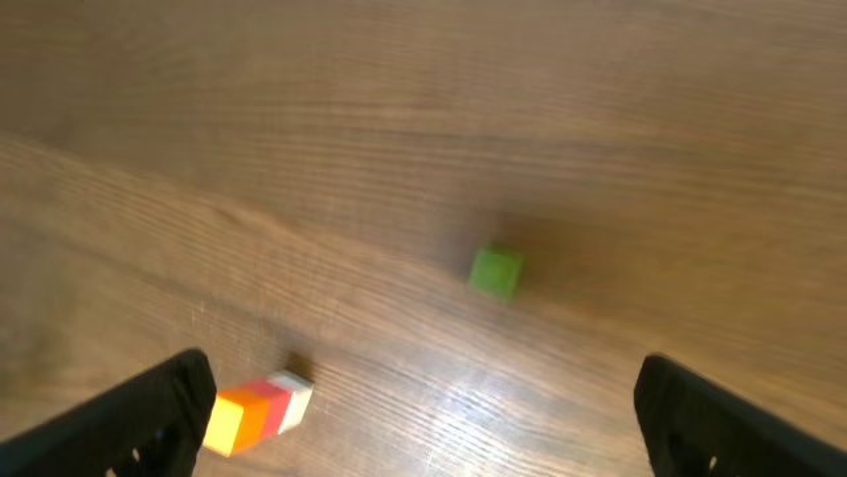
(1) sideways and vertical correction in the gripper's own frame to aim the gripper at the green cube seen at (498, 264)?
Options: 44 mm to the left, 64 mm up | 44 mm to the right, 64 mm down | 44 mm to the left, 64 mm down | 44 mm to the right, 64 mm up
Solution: 44 mm to the right, 64 mm down
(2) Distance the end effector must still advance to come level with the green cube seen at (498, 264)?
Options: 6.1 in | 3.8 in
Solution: 6.1 in
